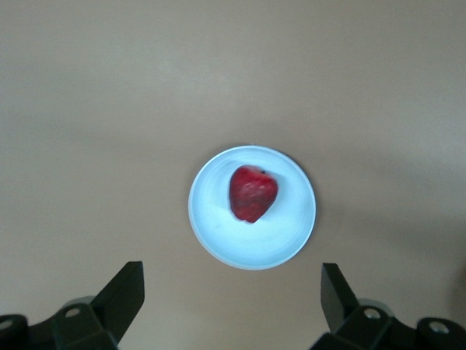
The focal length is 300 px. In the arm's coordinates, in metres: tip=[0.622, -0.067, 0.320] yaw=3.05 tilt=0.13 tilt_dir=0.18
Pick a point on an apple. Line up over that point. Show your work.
Apple: pixel (253, 190)
Spot straight below the gripper: (266, 188)
Offset right in the image ~ -0.019 m
Offset up in the image ~ -0.003 m
Image right, in the arm's axes = (cos(yaw), sin(yaw)) = (cos(3.05), sin(3.05)) = (-0.996, 0.091)
Image up, in the arm's axes = (-sin(yaw), cos(yaw)) = (-0.091, -0.996)
Move = offset right * image right + offset up * image up = -0.019 * (-0.996, 0.091) + (-0.003) * (-0.091, -0.996) = (0.019, 0.001) m
New position = tip + move = (0.622, -0.067) + (0.019, 0.001) = (0.641, -0.066) m
Distance to move = sqrt(0.019**2 + 0.001**2) = 0.019 m
Lined up to begin with (within 0.02 m)? 0.019 < 0.02, so yes
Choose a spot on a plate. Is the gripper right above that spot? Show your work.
Plate: pixel (261, 245)
Spot straight below the gripper: (266, 188)
Offset right in the image ~ -0.014 m
Offset up in the image ~ -0.108 m
Image right, in the arm's axes = (cos(yaw), sin(yaw)) = (cos(3.05), sin(3.05)) = (-0.996, 0.091)
Image up, in the arm's axes = (-sin(yaw), cos(yaw)) = (-0.091, -0.996)
Move = offset right * image right + offset up * image up = -0.014 * (-0.996, 0.091) + (-0.108) * (-0.091, -0.996) = (0.024, 0.106) m
New position = tip + move = (0.622, -0.067) + (0.024, 0.106) = (0.646, 0.039) m
Distance to move = sqrt(0.024**2 + 0.106**2) = 0.109 m
Lined up (within 0.02 m)? 0.109 >= 0.02, so no
